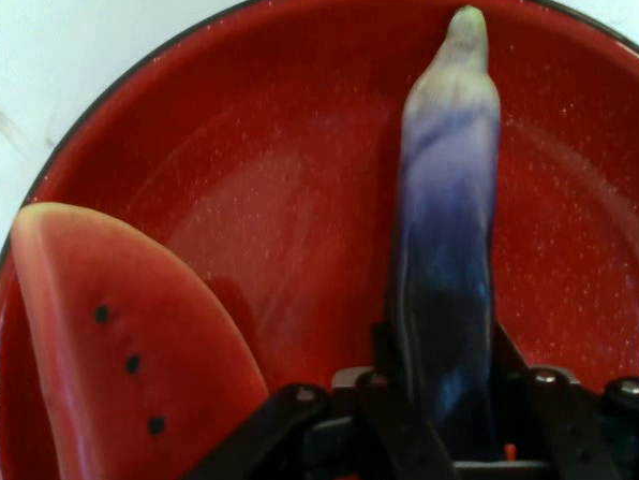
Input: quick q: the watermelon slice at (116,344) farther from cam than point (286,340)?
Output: no
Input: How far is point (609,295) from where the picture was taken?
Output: roughly 0.215 m
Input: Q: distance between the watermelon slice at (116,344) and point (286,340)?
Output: roughly 0.072 m
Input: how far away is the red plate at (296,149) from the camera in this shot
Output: roughly 0.235 m
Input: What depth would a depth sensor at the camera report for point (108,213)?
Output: roughly 0.225 m
